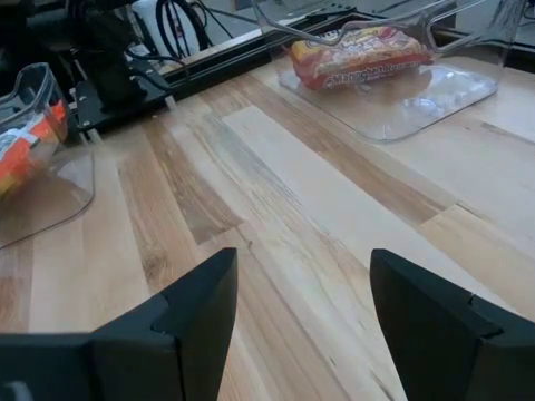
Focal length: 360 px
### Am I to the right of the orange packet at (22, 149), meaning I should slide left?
Yes.

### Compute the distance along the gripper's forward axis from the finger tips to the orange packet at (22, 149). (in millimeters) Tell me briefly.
Roughly 221 millimeters ahead of the tips.

